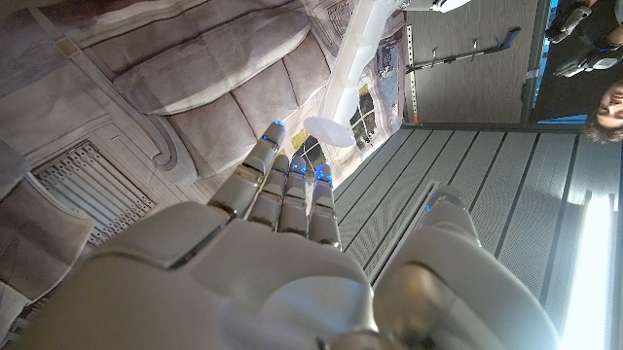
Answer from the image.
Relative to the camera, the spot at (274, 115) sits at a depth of 649 mm.
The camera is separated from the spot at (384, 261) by 1411 mm.
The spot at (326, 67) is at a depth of 750 mm.
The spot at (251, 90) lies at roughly 578 mm from the camera.
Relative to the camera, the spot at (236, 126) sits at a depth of 559 mm.
